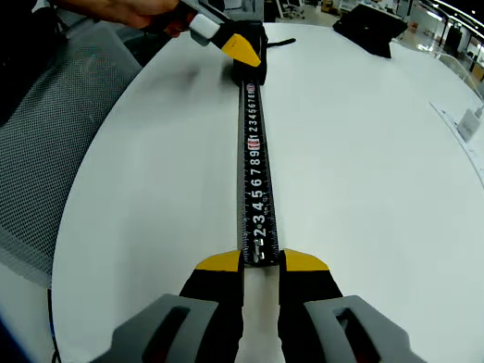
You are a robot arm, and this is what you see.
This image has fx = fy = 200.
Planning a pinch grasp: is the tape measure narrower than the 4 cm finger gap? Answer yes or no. Yes
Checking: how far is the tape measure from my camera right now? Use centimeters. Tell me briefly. The tape measure appears at a camera distance of 12.4 cm.
